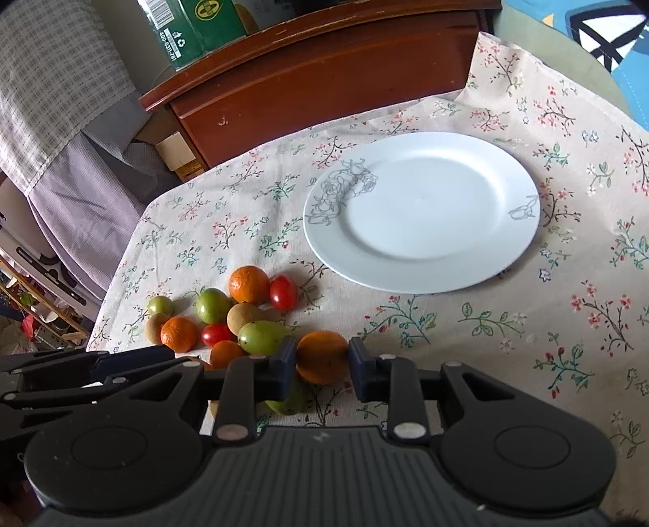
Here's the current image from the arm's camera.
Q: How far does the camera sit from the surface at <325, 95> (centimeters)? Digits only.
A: 34.4
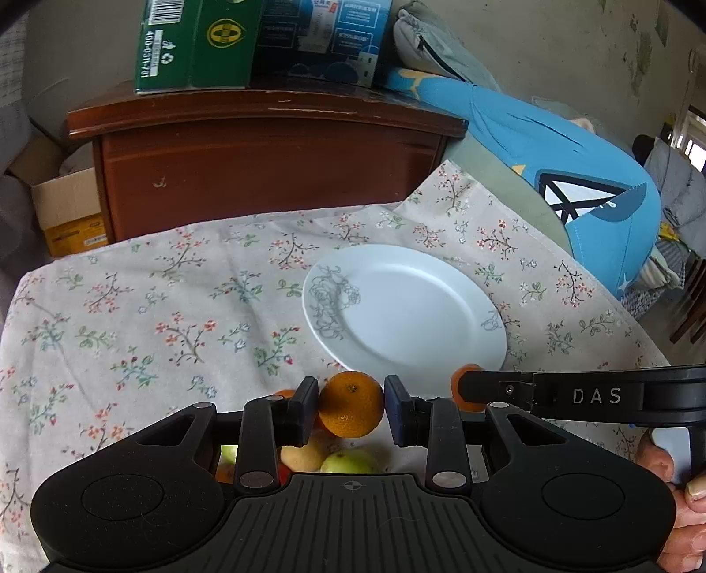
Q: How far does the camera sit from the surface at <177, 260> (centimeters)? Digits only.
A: 30.8
